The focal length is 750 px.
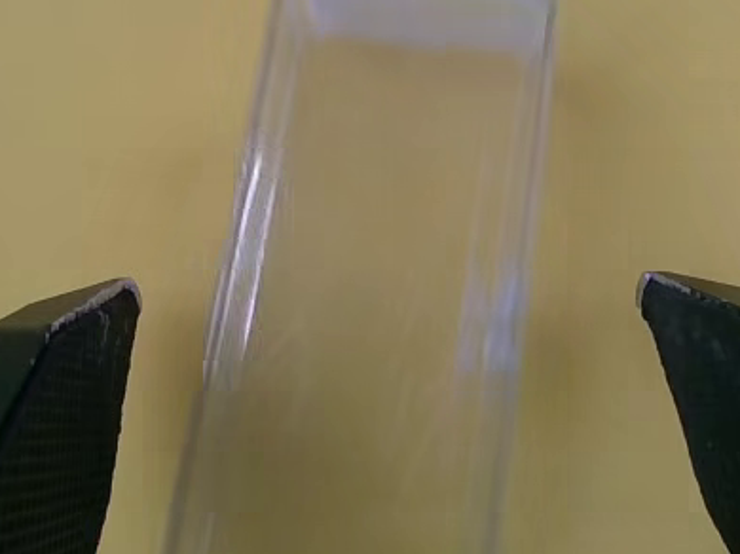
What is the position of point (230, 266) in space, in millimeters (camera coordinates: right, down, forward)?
(-22, -2, 117)

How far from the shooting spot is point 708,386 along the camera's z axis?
0.09 metres

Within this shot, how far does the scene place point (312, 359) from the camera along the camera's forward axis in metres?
0.11

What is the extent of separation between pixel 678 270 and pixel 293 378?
0.06m

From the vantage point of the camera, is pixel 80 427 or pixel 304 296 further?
pixel 304 296

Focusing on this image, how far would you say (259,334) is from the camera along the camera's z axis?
0.12m

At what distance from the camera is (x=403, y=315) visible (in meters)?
0.12

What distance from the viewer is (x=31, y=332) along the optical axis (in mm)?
71

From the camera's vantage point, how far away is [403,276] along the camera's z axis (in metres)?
0.12

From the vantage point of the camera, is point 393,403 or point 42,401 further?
point 393,403

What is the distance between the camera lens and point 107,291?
0.09m

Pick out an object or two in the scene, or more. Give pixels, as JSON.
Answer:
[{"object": "clear plastic cover", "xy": [372, 353]}]

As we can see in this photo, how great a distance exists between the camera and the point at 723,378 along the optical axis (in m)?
0.09

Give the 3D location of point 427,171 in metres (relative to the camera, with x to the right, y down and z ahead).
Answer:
(0.009, -0.017, 0.121)

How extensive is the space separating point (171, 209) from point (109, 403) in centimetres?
3.9

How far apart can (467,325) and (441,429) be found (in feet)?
0.05
